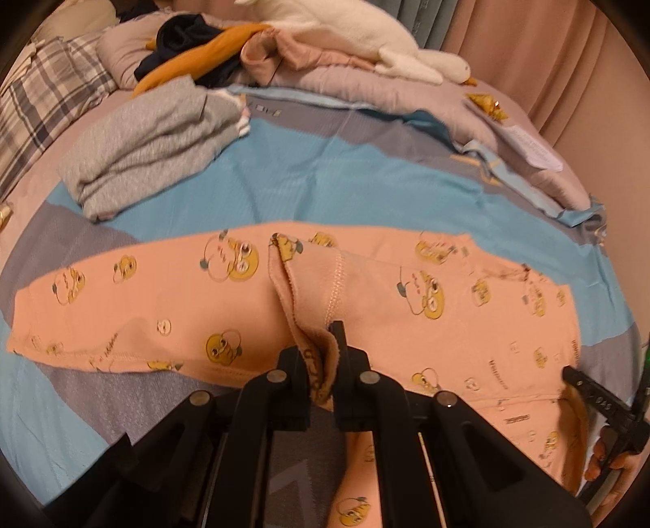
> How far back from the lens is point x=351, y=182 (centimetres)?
approximately 26.0 centimetres
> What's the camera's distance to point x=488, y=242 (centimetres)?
approximately 26.1 centimetres
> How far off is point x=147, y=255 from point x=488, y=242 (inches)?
approximately 14.3 inches
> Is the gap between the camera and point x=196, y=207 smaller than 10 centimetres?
no
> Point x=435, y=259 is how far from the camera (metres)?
approximately 0.224 metres
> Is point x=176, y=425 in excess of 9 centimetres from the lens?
no
